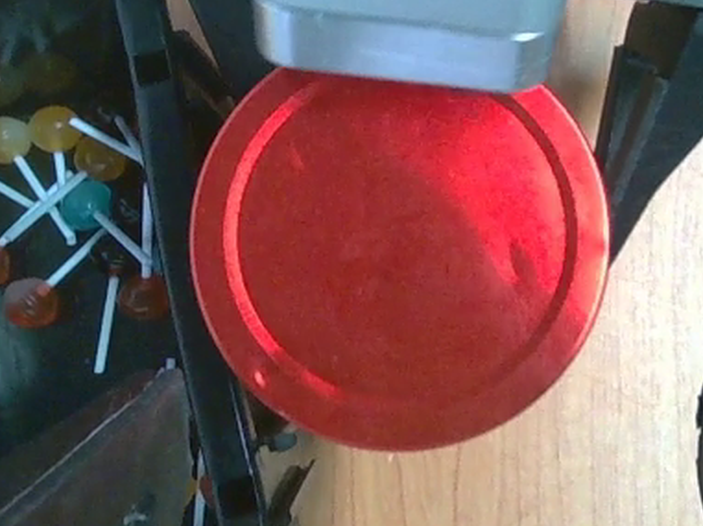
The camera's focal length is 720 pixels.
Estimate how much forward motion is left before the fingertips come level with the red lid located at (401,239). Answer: 20 mm
